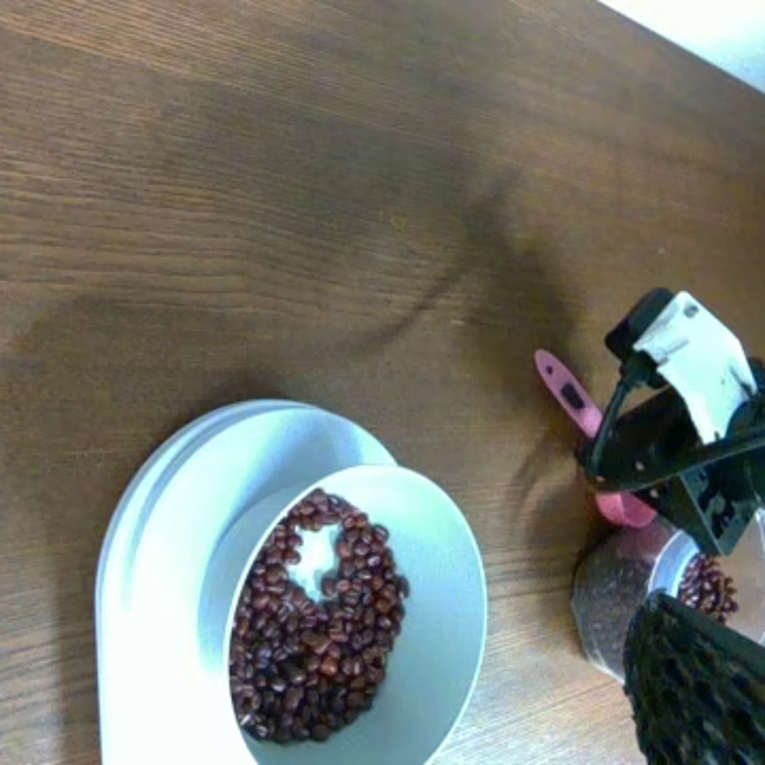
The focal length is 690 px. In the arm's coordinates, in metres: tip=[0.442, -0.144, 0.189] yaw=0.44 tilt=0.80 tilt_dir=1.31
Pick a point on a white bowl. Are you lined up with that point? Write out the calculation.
White bowl: pixel (396, 734)
Going straight down, the gripper lands at: (15, 524)
Offset right in the picture ≈ 0.129 m
Offset up in the picture ≈ -0.080 m
Picture right, in the arm's axes = (cos(yaw), sin(yaw)) = (cos(0.44), sin(0.44)) = (0.905, 0.426)
Picture up, in the arm's axes = (-sin(yaw), cos(yaw)) = (-0.426, 0.905)
Move = offset right × picture right + offset up × picture up = 0.129 × (0.905, 0.426) + (-0.080) × (-0.426, 0.905) = (0.151, -0.017) m
Goal = tip + move = (0.442, -0.144) + (0.151, -0.017) = (0.593, -0.161) m
Distance to move = √(0.151² + (-0.017)²) = 0.152 m
Lined up (within 0.02 m)? 0.152 ≥ 0.02, so no
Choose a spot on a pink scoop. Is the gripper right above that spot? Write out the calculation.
Pink scoop: pixel (623, 508)
Going straight down, the gripper lands at: (15, 524)
Offset right in the picture ≈ 0.370 m
Offset up in the picture ≈ -0.001 m
Picture right, in the arm's axes = (cos(yaw), sin(yaw)) = (cos(0.44), sin(0.44)) = (0.905, 0.426)
Picture up, in the arm's axes = (-sin(yaw), cos(yaw)) = (-0.426, 0.905)
Move = offset right × picture right + offset up × picture up = 0.370 × (0.905, 0.426) + (-0.001) × (-0.426, 0.905) = (0.335, 0.157) m
Goal = tip + move = (0.442, -0.144) + (0.335, 0.157) = (0.777, 0.013) m
Distance to move = √(0.335² + 0.157²) = 0.370 m
Lined up (within 0.02 m)? 0.370 ≥ 0.02, so no
